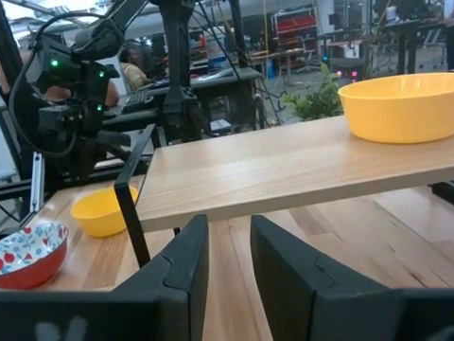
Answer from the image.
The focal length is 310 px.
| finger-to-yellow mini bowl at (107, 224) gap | 43.5 cm |
